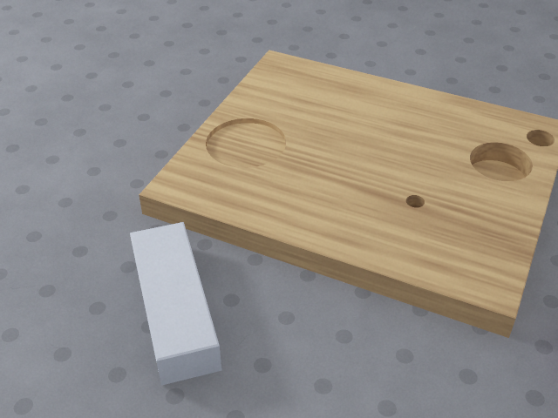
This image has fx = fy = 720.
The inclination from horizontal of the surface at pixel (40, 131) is 0 deg.
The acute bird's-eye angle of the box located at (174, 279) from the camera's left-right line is 73 deg.
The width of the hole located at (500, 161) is 3.7 centimetres.
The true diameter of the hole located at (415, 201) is 1.1 centimetres.
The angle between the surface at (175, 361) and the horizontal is 90 deg.
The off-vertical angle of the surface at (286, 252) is 0 deg.
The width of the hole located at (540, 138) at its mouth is 1.7 centimetres.
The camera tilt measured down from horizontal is 43 deg.
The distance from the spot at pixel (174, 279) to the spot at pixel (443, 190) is 16.5 centimetres.
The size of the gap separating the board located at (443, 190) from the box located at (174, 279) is 1.3 centimetres.
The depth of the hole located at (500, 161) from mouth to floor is 1.4 centimetres.
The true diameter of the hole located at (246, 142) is 5.1 centimetres.
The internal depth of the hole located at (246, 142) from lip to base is 0.4 centimetres.
